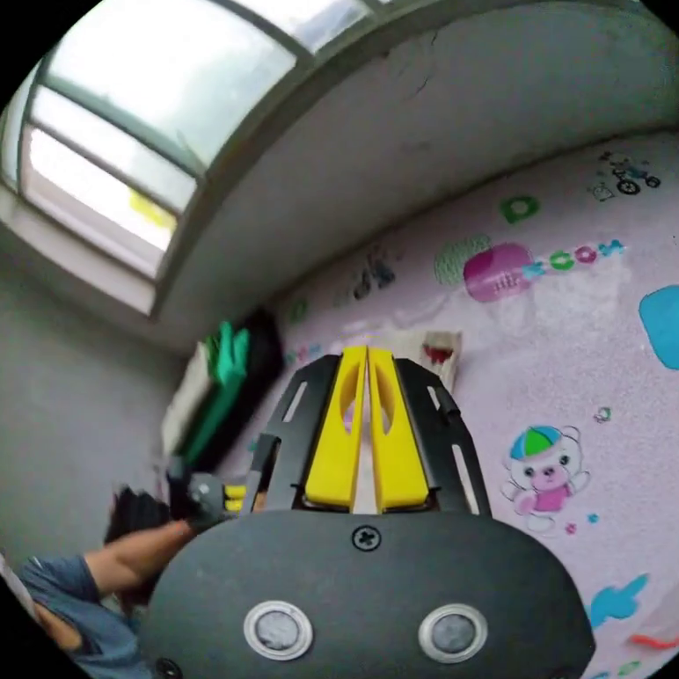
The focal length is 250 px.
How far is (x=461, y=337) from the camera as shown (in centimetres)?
34.6

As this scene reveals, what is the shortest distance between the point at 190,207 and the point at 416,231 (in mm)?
681

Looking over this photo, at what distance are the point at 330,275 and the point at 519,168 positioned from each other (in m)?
0.578

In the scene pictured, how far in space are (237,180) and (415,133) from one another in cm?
42.7

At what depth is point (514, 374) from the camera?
0.897 feet

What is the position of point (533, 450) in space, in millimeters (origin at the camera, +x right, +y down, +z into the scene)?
(229, 134, 218)

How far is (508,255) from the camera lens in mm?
343

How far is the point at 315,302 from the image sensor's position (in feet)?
2.325

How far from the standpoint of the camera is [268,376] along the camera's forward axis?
0.670m

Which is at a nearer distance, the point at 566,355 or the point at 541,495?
the point at 541,495

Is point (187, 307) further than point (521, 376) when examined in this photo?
Yes

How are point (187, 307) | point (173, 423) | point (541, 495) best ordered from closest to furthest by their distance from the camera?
point (541, 495) < point (173, 423) < point (187, 307)

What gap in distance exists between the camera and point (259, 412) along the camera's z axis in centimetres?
68.2

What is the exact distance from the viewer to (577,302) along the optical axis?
0.238 meters

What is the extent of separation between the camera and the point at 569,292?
0.819 ft

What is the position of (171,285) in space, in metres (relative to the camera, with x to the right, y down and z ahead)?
(-0.704, -0.224, 0.897)

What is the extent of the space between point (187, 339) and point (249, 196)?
3.643 ft
